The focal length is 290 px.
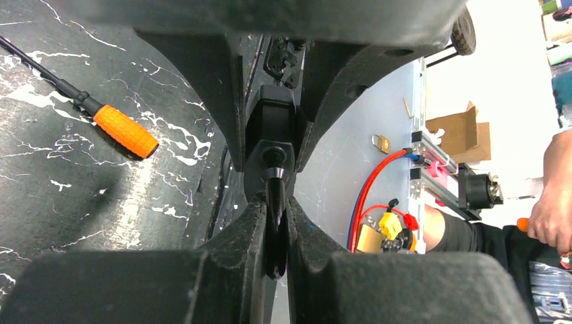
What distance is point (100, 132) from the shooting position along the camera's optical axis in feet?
0.973

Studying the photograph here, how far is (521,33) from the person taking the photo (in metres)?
2.123

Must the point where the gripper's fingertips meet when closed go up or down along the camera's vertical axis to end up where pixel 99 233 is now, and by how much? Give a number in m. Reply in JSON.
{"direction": "down", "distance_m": 0.049}

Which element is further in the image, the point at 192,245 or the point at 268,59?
the point at 268,59

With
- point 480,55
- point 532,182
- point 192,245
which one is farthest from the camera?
point 480,55

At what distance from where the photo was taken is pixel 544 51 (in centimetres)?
200.9

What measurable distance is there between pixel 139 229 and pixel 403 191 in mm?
601

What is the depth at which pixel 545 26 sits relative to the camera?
2.113 metres

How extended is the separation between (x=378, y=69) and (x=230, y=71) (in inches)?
1.93

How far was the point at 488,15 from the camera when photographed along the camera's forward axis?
228.9 centimetres

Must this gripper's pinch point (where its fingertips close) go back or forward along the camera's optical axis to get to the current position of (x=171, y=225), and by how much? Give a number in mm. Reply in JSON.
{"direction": "forward", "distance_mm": 182}

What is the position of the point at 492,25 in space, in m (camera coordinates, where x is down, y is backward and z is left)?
(-1.086, -2.254, -1.656)

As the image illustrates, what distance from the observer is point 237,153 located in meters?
0.148

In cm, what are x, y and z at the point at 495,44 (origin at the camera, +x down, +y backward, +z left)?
(-92.7, -221.4, -165.2)

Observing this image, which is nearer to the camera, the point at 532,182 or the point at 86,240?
the point at 86,240

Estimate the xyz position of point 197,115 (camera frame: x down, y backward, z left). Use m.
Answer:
(-0.063, -0.372, 0.106)

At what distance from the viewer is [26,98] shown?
0.261 m

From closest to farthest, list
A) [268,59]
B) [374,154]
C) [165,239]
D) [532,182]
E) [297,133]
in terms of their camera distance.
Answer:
[297,133] < [165,239] < [268,59] < [374,154] < [532,182]

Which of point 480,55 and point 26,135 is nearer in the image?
point 26,135

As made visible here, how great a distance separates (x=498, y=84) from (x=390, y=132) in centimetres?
203.9

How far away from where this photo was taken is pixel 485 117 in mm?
2148

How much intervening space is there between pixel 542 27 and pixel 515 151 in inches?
36.22

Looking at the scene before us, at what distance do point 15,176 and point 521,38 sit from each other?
9.476ft

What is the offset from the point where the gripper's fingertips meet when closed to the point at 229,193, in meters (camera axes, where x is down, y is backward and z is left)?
(0.021, -0.243, 0.066)

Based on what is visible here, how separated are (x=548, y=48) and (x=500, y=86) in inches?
15.14

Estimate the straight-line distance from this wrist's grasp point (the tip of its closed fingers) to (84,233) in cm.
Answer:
22.8

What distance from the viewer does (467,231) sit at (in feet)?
3.055
